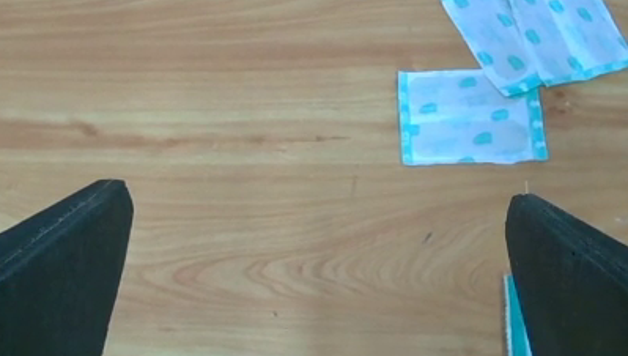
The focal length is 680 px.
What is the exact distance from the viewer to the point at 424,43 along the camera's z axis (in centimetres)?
44.0

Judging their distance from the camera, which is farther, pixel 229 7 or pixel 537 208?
pixel 229 7

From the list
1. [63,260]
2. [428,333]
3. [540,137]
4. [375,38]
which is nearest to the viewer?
[63,260]

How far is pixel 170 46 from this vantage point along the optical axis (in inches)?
17.79

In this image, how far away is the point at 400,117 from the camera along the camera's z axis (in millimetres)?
426

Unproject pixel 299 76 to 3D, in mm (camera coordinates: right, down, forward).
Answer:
(-9, -66, 439)

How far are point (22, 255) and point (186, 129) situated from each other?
338 millimetres

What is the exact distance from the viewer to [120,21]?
460 mm

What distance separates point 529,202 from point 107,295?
0.086 m

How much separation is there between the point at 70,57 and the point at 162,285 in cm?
17.0

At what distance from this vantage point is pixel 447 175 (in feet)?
1.357

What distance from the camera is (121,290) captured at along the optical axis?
1.333 ft

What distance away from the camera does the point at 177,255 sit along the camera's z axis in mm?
411

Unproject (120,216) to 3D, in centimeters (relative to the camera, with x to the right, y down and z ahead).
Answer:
(-4.1, 0.8, 14.4)

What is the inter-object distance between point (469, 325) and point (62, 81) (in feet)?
0.986

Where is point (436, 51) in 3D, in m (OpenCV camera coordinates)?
(0.080, -0.083, 0.438)

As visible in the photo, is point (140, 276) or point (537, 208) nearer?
point (537, 208)

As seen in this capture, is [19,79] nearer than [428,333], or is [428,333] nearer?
[428,333]

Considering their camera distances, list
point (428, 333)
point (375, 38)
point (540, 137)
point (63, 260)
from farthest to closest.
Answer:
point (375, 38)
point (540, 137)
point (428, 333)
point (63, 260)

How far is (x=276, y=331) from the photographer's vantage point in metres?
0.394

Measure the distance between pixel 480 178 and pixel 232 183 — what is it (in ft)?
0.497

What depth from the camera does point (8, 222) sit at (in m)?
0.423

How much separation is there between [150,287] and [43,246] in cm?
30.9
